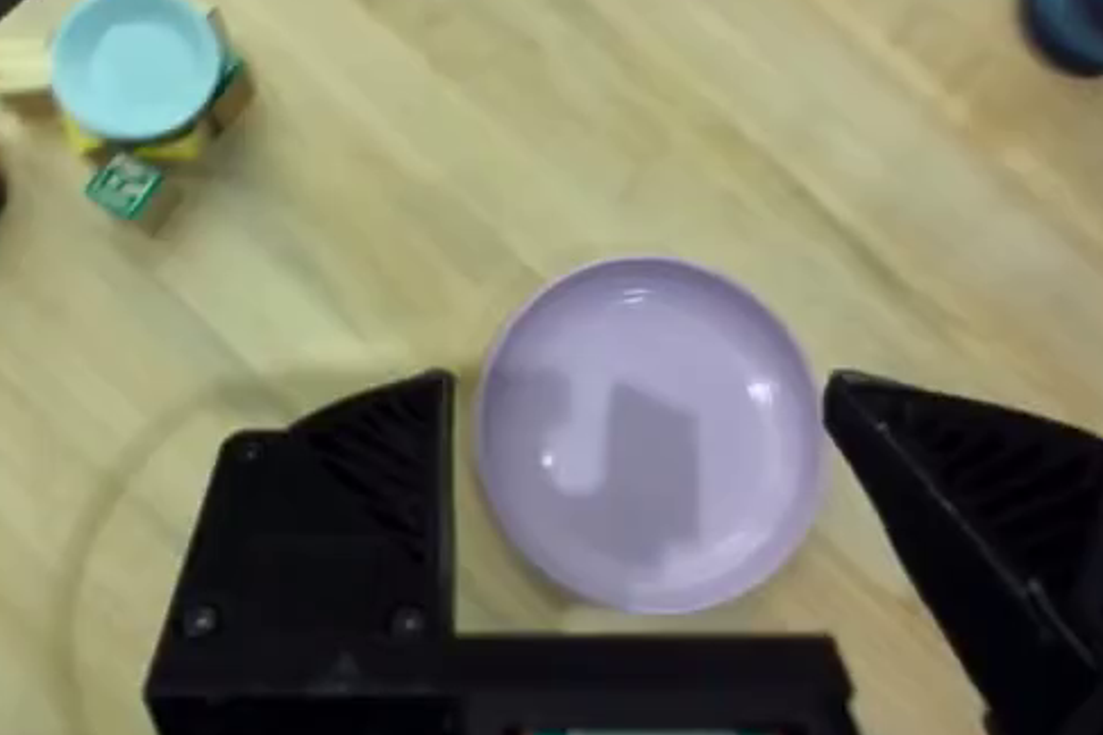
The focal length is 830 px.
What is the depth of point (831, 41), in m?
0.48
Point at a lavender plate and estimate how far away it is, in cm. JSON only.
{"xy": [650, 436], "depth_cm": 42.8}
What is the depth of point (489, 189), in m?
0.45
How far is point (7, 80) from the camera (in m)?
0.42
